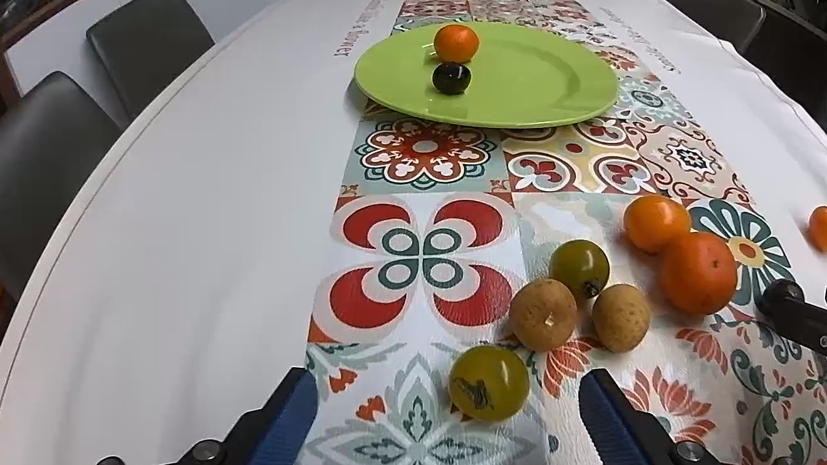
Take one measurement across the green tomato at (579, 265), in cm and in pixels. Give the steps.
Physical span: about 2.6 cm
Edge pixels: (558, 247), (604, 287)
Span in the image = sqrt((604 - 558)^2 + (287 - 247)^2) = 61 px
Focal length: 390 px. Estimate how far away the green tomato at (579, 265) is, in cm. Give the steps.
Distance = focal length * physical span / span in the image = 390 * 2.6 / 61 = 16.6 cm
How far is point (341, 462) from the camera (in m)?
0.128
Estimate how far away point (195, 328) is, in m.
0.161
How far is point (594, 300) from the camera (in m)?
0.166
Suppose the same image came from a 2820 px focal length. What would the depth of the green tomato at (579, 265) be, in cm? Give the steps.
Distance = focal length * physical span / span in the image = 2820 * 2.6 / 61 = 120.2 cm
